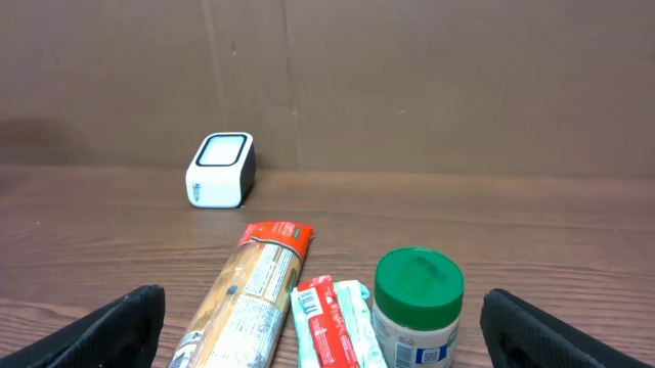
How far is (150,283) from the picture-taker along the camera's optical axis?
0.378 m

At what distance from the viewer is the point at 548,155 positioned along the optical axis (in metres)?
0.559

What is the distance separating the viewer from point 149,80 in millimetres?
643

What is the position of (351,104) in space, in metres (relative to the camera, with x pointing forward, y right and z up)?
(0.587, 0.048, 0.137)

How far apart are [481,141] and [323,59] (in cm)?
30.5

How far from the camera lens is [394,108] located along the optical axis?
576 millimetres

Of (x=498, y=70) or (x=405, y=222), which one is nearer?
(x=405, y=222)

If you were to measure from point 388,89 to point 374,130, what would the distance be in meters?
0.076

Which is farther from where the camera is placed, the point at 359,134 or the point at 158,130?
the point at 158,130

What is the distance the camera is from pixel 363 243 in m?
0.425

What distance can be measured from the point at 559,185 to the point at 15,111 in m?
1.109

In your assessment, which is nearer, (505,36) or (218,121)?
(505,36)

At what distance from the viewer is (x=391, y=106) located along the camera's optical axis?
0.575m

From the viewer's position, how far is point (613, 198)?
0.490 metres

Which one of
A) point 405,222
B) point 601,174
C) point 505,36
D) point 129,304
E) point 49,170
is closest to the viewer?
point 129,304

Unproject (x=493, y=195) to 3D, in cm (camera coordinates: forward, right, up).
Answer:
(51.7, 26.5, -2.1)

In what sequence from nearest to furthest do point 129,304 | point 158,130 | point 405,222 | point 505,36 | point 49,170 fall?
point 129,304 < point 405,222 < point 505,36 < point 158,130 < point 49,170

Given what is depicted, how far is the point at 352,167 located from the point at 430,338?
16.90 inches

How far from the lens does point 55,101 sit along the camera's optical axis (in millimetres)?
709

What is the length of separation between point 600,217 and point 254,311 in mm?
470

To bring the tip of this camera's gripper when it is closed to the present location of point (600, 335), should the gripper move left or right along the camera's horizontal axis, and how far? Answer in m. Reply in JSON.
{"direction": "right", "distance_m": 0.239}

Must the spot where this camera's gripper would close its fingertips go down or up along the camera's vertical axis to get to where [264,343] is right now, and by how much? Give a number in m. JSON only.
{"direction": "down", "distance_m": 0.096}

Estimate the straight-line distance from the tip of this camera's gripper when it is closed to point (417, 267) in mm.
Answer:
179

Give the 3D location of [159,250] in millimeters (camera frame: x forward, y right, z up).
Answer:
(433, -217, -90)

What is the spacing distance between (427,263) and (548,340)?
0.644 feet

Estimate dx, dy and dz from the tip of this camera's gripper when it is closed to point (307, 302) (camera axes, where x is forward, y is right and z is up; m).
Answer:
(0.202, -0.015, -0.072)

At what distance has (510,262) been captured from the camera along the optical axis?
1.237 ft
